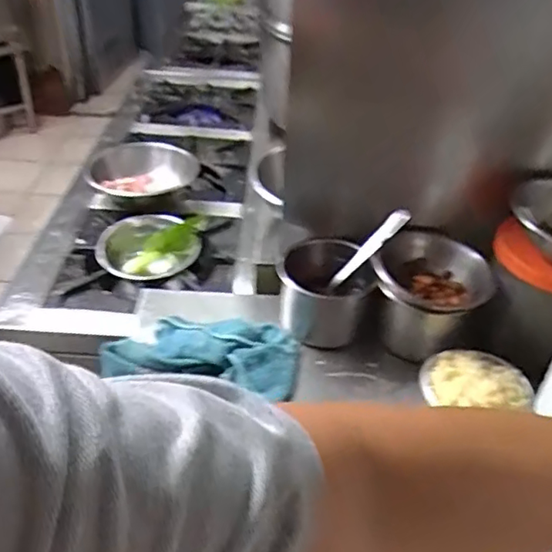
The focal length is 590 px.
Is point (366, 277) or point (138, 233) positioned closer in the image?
point (366, 277)

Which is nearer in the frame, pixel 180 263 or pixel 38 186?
pixel 180 263

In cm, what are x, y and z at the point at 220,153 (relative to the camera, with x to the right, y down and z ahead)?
(-12.8, -28.5, 135.9)

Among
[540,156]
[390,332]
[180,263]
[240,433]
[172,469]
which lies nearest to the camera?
[172,469]

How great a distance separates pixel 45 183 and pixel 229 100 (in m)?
1.220

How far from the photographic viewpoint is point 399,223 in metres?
0.741

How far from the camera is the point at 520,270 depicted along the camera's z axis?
0.682 m

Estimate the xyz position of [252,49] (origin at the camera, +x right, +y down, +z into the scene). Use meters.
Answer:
(-0.089, -0.855, 2.219)

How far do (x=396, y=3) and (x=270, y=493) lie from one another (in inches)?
37.99

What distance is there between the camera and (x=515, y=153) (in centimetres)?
82.7

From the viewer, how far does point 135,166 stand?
1.255 metres

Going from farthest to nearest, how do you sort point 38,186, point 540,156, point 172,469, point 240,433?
1. point 38,186
2. point 540,156
3. point 240,433
4. point 172,469

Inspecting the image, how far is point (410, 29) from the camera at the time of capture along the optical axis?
1069 mm

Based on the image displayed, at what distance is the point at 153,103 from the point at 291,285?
1.189 m

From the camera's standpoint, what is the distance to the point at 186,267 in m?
1.049

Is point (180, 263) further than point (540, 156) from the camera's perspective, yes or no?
Yes

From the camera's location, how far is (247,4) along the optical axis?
2433mm

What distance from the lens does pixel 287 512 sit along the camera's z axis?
0.668 ft

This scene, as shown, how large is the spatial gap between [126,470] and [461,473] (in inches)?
6.34

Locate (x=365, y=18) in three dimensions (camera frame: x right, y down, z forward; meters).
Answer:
(0.148, -0.424, 0.969)

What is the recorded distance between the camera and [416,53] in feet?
3.711

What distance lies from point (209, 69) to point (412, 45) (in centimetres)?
96.4

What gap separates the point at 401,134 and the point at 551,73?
48.8 centimetres
